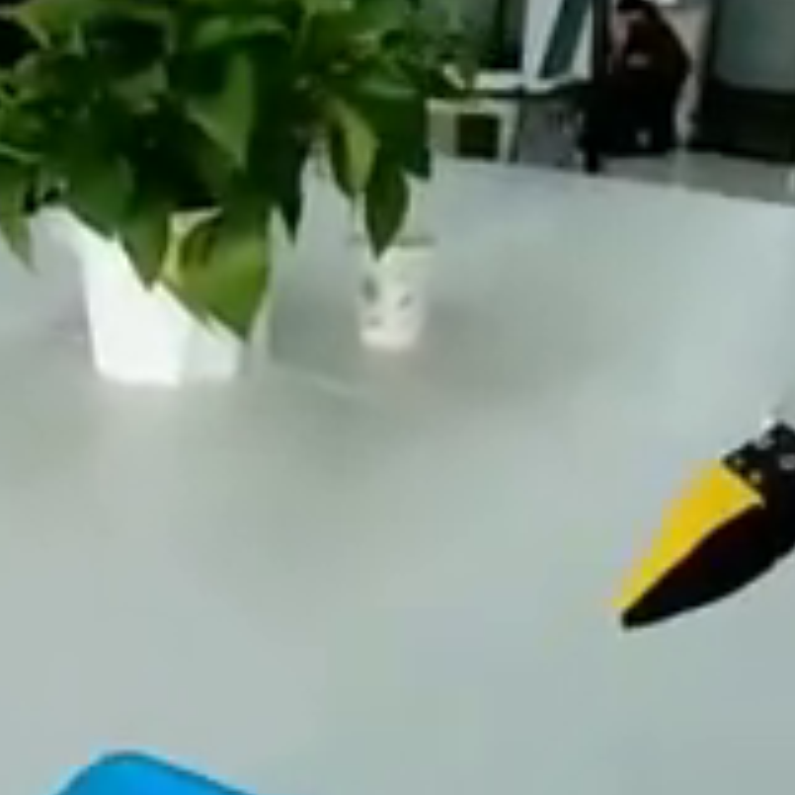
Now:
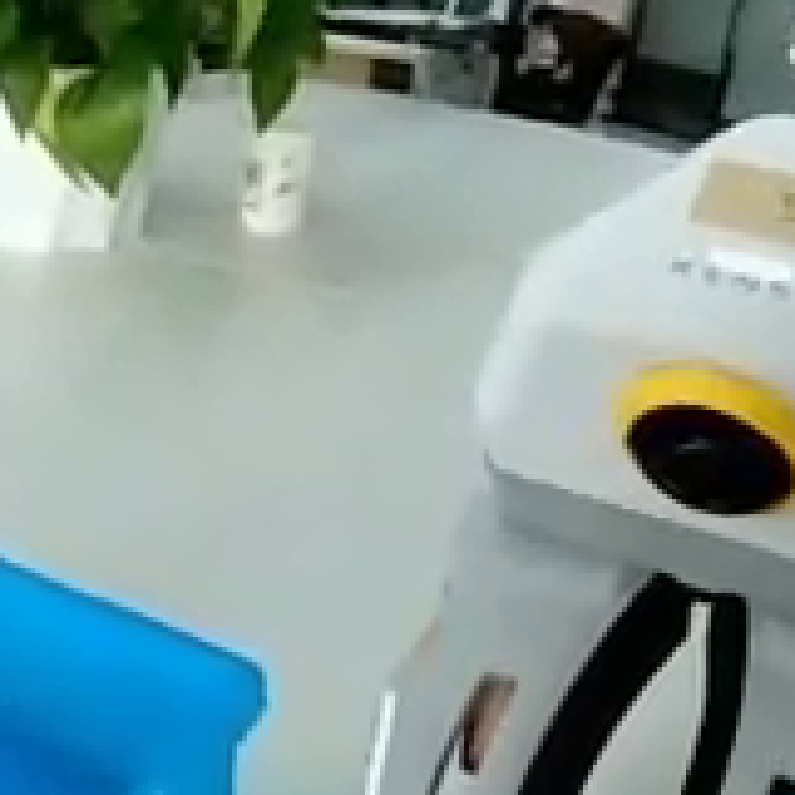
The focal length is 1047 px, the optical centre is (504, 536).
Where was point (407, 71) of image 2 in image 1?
[493, 129]
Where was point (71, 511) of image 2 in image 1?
[251, 684]
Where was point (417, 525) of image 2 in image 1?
[577, 674]
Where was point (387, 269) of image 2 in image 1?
[512, 379]
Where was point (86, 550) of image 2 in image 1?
[272, 727]
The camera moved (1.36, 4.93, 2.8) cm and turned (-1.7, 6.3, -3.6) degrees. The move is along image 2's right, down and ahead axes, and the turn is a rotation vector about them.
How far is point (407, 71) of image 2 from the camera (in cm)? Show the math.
Match in image 1: (493, 129)
Lens distortion: too large to triangulate
Estimated depth ≈ 276.3 cm
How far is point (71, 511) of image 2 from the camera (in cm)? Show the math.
Match in image 1: (251, 684)
Lens distortion: too large to triangulate
Estimated depth ≈ 37.2 cm
